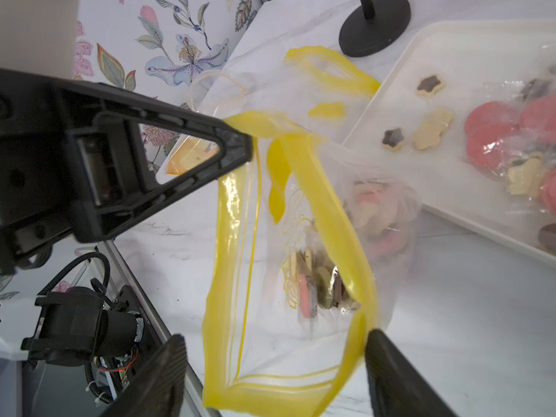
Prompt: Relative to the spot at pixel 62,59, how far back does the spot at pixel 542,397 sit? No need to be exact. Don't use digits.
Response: Three inches.

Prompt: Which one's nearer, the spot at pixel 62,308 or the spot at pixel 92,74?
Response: The spot at pixel 62,308.

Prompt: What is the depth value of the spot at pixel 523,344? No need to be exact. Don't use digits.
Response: Eight inches.

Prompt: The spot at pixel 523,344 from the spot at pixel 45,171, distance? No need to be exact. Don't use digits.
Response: Thirteen inches.

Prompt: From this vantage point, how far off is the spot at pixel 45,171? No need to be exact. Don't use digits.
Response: Four inches.

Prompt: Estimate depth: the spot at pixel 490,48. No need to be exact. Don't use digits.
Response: Twelve inches.

